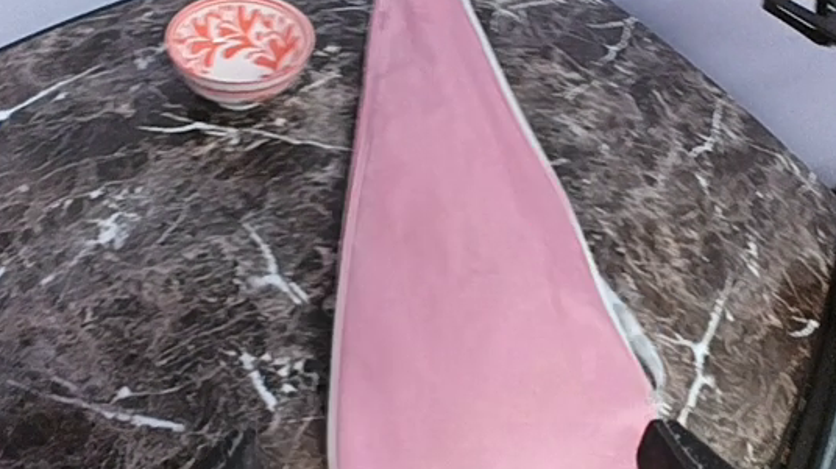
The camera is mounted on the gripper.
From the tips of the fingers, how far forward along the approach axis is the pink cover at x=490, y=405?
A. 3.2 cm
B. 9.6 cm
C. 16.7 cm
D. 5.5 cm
C
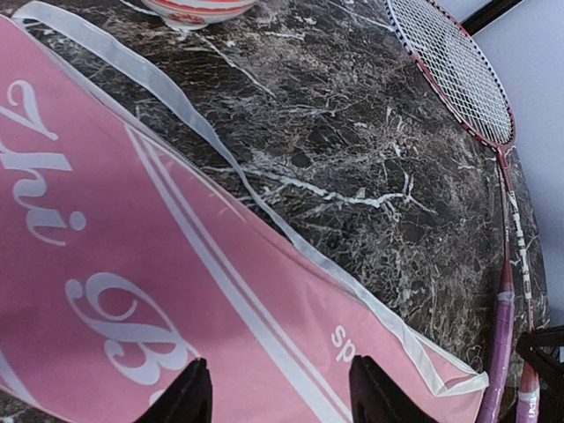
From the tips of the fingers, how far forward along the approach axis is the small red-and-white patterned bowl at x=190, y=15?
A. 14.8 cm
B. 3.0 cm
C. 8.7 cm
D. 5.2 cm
A
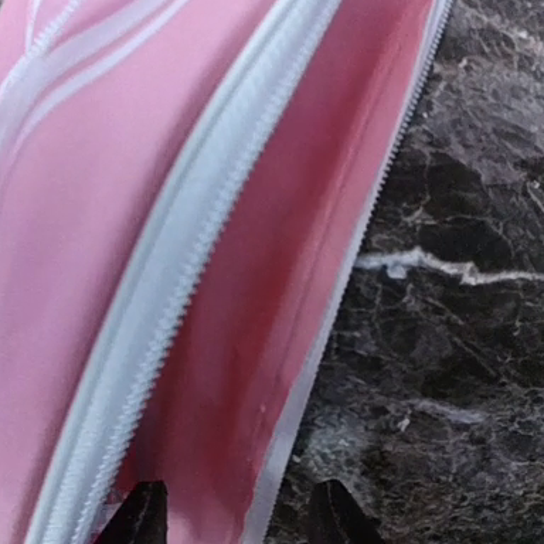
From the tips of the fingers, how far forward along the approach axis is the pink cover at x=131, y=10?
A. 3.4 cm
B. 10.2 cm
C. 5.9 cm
B
